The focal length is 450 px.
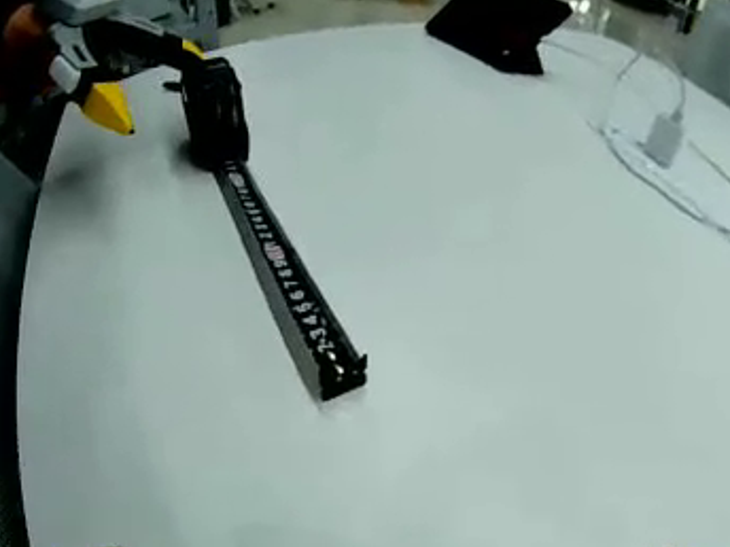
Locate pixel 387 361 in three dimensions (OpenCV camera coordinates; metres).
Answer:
(0.011, 0.045, 0.225)

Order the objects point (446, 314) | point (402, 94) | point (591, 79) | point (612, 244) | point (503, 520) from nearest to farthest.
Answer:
1. point (503, 520)
2. point (446, 314)
3. point (612, 244)
4. point (402, 94)
5. point (591, 79)

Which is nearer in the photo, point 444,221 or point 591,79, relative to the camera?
point 444,221

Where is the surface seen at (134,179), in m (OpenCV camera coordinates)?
(-0.200, -0.088, 0.351)

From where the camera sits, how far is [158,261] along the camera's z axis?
0.276m

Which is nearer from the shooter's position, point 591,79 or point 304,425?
point 304,425

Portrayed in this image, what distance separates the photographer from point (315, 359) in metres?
0.210

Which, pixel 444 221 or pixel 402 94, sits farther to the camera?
pixel 402 94

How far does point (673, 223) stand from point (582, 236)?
0.113m

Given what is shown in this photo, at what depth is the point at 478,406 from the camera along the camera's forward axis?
0.208 m

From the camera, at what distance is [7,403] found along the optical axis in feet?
0.700

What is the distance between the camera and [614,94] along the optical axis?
1.701ft

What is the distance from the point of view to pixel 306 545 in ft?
0.526

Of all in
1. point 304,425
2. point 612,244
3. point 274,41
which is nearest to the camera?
point 304,425

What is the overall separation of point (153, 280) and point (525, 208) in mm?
263

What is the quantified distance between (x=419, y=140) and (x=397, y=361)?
225 millimetres

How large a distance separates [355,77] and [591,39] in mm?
600

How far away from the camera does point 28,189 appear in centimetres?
36.9

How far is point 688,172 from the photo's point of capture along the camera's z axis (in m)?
0.392

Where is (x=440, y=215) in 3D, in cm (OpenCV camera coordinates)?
(5.2, -4.1, 30.8)

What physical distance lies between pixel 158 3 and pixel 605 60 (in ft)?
4.168

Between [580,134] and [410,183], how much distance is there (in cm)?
21.7

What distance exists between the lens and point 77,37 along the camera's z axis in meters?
0.264
